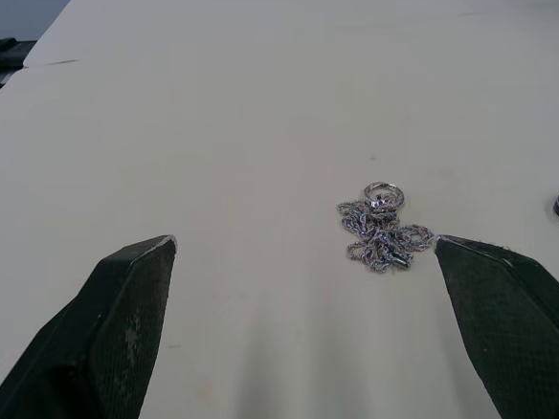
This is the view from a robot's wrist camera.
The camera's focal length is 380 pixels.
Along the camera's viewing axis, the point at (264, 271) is 17.1 centimeters out.
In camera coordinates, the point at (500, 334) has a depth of 7.4 centimeters.
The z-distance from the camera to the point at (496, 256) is 7.7 centimeters.
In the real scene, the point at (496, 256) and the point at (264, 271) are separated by 10.8 centimeters, point to point.
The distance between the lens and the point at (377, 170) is 20.3 centimeters.
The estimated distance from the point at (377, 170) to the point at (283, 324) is 9.8 centimeters.
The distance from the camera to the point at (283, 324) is 15.3 centimeters.
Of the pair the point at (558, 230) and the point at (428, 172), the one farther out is the point at (428, 172).
